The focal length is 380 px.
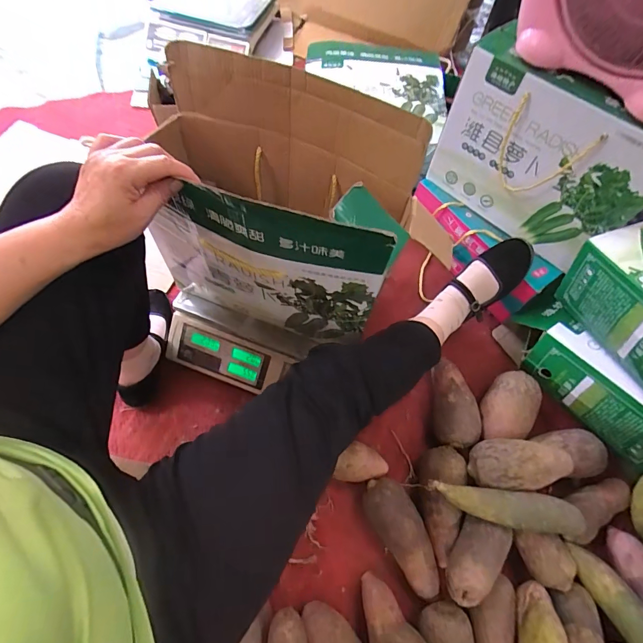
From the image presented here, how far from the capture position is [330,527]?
655 mm

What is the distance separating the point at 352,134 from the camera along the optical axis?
0.49 metres

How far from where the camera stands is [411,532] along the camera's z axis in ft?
1.93

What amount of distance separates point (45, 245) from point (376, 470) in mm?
563

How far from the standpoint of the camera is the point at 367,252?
1.279 feet

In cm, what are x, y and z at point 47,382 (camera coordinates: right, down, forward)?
(-29.5, 6.5, 40.8)

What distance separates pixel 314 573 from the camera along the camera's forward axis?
62.9cm

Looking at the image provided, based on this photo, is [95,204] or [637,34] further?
[637,34]

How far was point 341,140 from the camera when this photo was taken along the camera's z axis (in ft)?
1.65

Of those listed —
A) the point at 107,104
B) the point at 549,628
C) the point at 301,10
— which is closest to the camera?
the point at 549,628

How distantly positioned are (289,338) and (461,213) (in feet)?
1.46

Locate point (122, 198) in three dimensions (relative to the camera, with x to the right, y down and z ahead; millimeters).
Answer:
(-181, -111, 343)

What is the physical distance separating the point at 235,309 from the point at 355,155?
1.104 feet

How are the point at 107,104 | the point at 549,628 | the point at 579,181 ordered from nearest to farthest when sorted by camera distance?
the point at 549,628 < the point at 579,181 < the point at 107,104

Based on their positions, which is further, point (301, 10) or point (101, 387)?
point (301, 10)

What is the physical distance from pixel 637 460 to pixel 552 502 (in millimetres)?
213

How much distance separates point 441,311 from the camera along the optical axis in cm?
70.8

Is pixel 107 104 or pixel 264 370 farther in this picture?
pixel 107 104

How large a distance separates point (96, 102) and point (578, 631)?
5.100 feet

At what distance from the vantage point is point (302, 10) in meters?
1.43

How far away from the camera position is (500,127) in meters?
0.66

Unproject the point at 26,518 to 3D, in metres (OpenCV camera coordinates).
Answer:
(-0.194, 0.130, 0.249)

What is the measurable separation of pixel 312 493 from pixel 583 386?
544 mm
